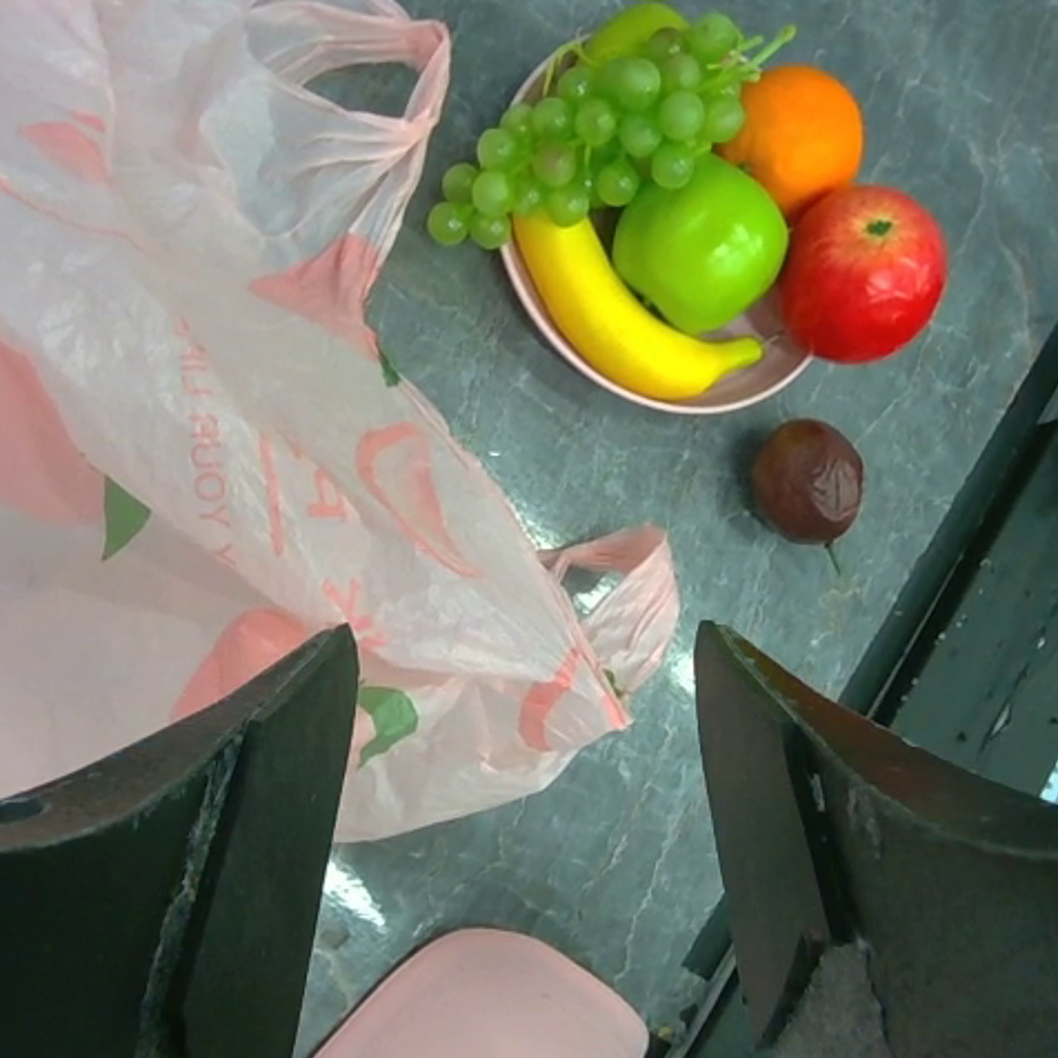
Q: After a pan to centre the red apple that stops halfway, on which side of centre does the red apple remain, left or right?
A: right
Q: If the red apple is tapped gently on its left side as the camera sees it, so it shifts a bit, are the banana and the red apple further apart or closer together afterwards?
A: further apart
